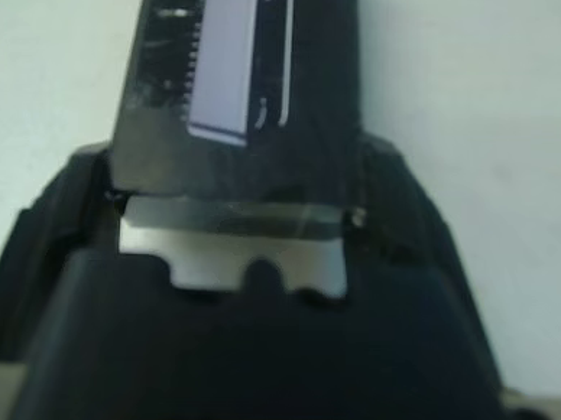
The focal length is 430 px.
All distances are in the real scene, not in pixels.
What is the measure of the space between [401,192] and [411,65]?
83 millimetres

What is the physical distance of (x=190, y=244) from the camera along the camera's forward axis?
0.404ft

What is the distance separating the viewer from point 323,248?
4.78 inches

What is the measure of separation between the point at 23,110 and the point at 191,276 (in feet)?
0.305

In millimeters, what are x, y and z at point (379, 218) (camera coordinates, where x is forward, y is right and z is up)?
(83, 18, -2)

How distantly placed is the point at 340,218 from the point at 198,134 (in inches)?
1.39

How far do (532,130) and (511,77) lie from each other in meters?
0.021

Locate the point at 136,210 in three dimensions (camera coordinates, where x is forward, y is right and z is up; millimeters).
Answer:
(92, -32, 0)

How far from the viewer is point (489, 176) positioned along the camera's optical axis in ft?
0.450

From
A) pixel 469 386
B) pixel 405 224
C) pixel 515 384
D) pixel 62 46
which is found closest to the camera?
pixel 469 386

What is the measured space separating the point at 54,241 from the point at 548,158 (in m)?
0.141

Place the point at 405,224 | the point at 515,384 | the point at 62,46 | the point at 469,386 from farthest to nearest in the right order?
the point at 62,46, the point at 515,384, the point at 405,224, the point at 469,386

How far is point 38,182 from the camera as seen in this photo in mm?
135

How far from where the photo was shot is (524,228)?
13.1 centimetres

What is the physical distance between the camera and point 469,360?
0.053m

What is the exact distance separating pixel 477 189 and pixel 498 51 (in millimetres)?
56

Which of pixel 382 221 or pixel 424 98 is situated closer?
pixel 382 221

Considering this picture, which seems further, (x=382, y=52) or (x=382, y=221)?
(x=382, y=52)

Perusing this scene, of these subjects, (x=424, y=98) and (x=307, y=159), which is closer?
(x=307, y=159)

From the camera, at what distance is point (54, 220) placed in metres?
0.074

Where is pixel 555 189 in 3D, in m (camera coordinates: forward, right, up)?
(0.136, 0.081, 0.006)

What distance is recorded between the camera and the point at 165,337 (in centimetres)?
4.8

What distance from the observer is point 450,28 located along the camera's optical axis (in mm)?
160
